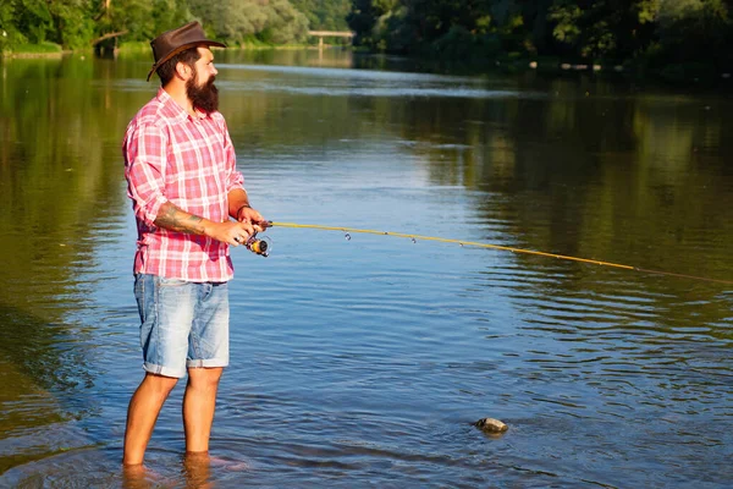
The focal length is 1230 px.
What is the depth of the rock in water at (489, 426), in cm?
612.1
